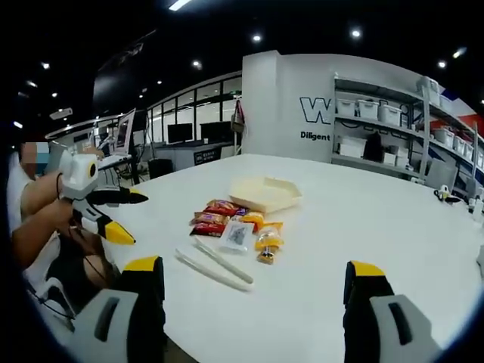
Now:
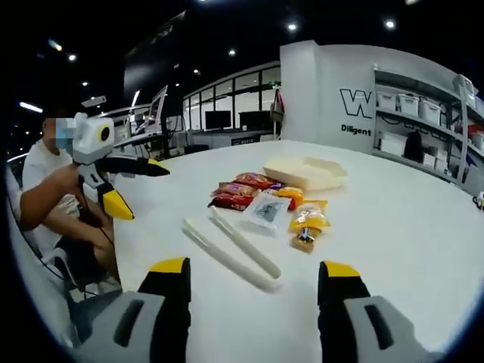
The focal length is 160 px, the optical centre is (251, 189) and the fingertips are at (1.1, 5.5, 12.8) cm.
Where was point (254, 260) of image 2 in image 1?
[233, 273]
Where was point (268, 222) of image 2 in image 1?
[239, 245]
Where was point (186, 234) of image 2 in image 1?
[180, 260]
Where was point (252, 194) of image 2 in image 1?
[223, 222]
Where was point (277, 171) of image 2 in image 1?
[241, 199]
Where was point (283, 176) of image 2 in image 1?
[245, 203]
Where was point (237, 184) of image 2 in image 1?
[210, 214]
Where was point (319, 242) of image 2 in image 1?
[277, 256]
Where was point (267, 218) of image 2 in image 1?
[238, 242]
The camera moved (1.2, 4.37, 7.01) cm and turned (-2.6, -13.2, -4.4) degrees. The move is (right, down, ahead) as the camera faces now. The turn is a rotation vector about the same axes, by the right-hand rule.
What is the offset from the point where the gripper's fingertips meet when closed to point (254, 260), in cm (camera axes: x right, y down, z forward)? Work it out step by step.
Same point in image 1: (233, 273)
Lens distortion: too large to triangulate
Estimated depth ≈ 15.5 cm
Right of the camera ≈ 0.3 cm
Down from the camera ≈ 7.3 cm
Offset = (right, down, depth) − fingertips = (0.3, 7.3, 15.5) − (1.1, 5.5, 12.8) = (-0.8, 1.8, 2.7) cm
If I closed now, would that point be between the fingertips? no
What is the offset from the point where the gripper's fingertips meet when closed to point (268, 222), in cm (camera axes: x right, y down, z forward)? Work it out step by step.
Same point in image 1: (239, 245)
Lens distortion: too large to triangulate
Estimated depth ≈ 19.7 cm
Right of the camera = (x − centre x) × depth ÷ focal length = (268 − 251) × 19.7 ÷ 160 = 2.1 cm
Down from the camera = (y − centre y) × depth ÷ focal length = (222 − 189) × 19.7 ÷ 160 = 4.1 cm
Offset = (right, down, depth) − fingertips = (2.1, 4.1, 19.7) − (1.1, 5.5, 12.8) = (1.0, -1.4, 6.9) cm
If I closed now, would that point be between the fingertips? no
